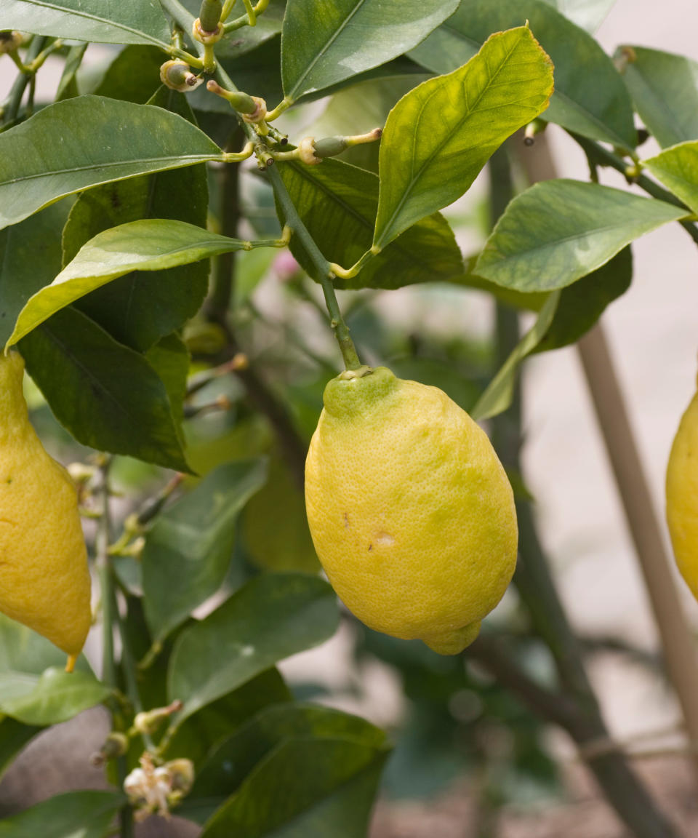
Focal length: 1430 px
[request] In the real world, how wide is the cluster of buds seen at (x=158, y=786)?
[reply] Roughly 0.023 m
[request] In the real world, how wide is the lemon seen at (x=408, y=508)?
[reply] Roughly 0.061 m
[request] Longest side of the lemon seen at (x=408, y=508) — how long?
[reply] Roughly 0.090 m
